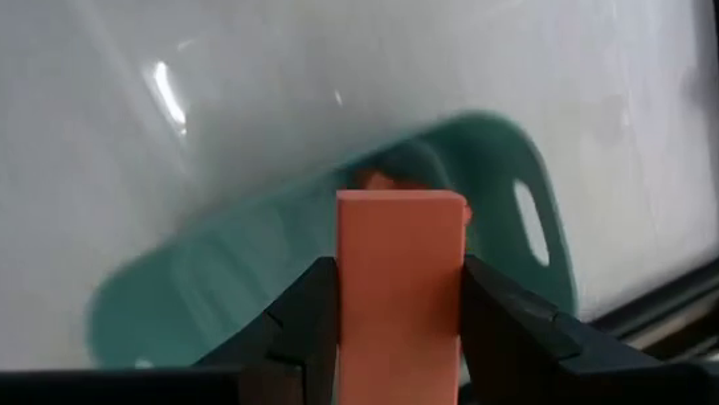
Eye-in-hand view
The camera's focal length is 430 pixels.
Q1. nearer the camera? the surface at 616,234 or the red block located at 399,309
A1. red block located at 399,309

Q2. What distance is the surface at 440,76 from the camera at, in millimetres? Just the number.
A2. 246

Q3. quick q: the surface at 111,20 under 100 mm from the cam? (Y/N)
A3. N

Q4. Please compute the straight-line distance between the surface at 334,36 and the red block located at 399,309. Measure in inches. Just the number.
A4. 7.0

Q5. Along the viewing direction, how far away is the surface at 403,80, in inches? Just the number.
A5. 9.5

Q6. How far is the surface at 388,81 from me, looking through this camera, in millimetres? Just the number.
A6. 241

